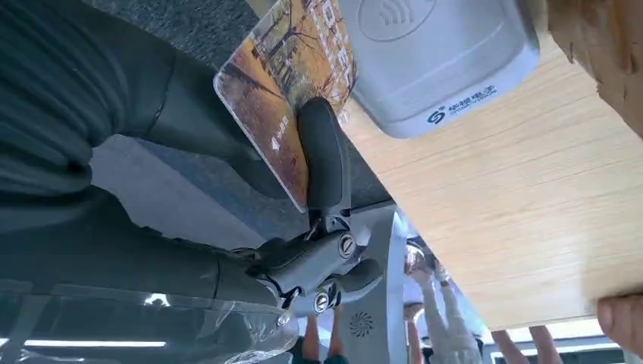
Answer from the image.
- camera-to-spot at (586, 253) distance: 32 cm.
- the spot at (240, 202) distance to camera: 158 cm.
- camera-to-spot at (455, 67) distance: 16 cm.
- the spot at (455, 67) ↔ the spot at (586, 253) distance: 28 cm.
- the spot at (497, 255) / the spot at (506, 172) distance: 12 cm.
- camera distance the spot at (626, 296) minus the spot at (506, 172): 13 cm.
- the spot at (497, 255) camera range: 33 cm.
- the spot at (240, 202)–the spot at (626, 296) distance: 142 cm.
